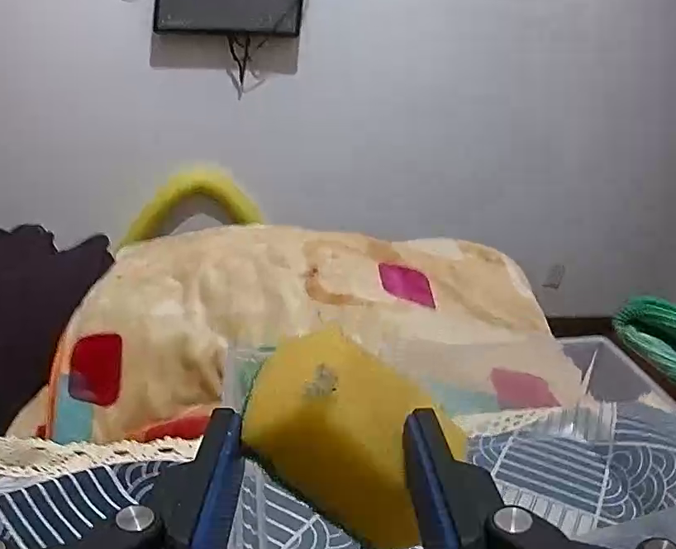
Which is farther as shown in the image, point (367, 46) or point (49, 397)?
point (367, 46)

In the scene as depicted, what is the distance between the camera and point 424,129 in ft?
4.944

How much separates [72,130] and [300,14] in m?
0.725

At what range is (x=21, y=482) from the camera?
242mm

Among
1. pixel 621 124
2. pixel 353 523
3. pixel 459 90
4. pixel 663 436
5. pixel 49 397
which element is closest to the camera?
pixel 353 523

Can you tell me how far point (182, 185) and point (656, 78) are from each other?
1.762 metres

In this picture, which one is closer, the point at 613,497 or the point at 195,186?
the point at 613,497

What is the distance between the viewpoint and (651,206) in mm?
1808

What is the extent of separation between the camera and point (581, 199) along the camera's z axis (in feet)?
5.650

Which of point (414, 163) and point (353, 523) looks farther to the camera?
point (414, 163)

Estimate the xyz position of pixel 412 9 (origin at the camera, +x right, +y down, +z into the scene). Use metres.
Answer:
(0.223, -0.786, 1.349)

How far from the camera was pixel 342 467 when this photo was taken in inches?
4.25

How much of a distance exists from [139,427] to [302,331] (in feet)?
0.747

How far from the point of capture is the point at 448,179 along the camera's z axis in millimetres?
1593

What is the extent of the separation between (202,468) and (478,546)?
5.3cm

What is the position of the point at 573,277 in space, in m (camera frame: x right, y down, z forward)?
(0.933, 0.006, 1.859)

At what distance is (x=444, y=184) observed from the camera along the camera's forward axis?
5.235ft

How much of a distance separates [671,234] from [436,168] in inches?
47.65

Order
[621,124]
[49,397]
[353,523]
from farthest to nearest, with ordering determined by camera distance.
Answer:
[621,124] > [49,397] > [353,523]

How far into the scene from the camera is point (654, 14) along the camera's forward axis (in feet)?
4.814

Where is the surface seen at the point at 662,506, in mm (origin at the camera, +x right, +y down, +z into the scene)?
(205, 142, 246)

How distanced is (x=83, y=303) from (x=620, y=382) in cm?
62.0

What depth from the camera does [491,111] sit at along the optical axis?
152.1 cm
